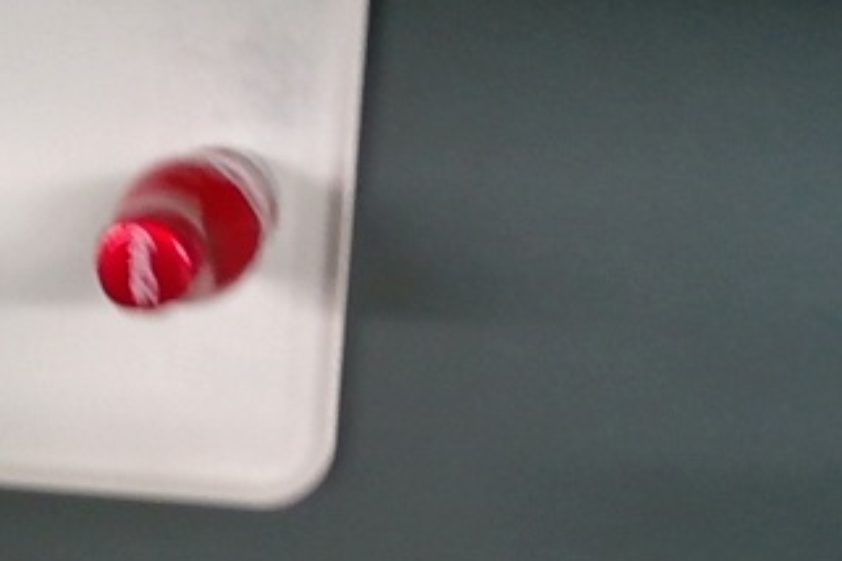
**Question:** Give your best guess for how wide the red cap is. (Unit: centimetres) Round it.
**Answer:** ~3 centimeters.

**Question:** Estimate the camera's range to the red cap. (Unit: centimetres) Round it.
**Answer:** ~28 centimeters.

